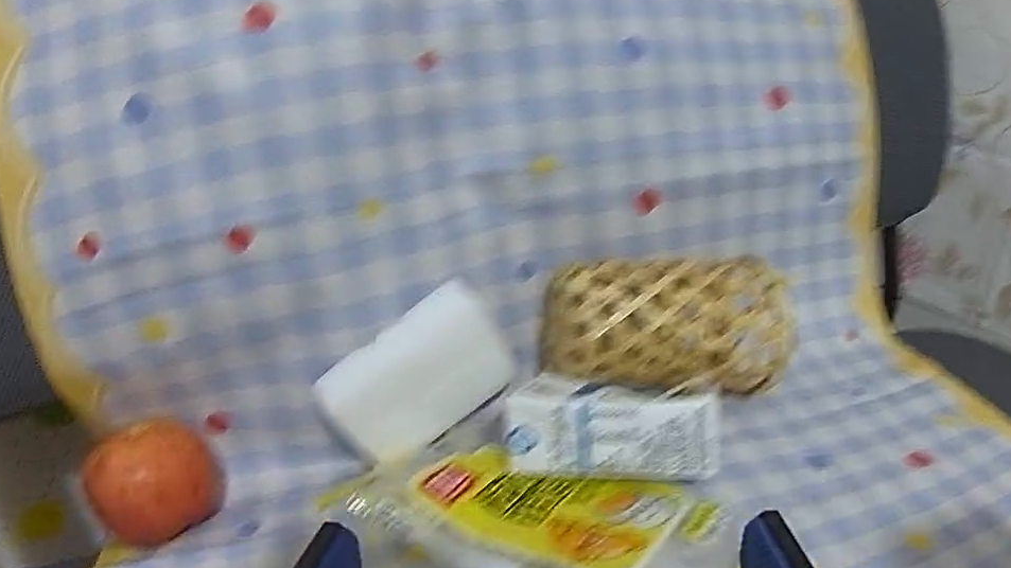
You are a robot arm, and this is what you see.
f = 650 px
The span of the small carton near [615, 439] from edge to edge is 46 millimeters.
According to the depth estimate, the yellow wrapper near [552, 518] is 299 millimeters from the camera.
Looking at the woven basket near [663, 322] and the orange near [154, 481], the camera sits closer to the orange.
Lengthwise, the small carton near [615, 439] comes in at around 110 millimeters.
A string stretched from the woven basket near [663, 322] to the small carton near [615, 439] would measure 81 millimeters.
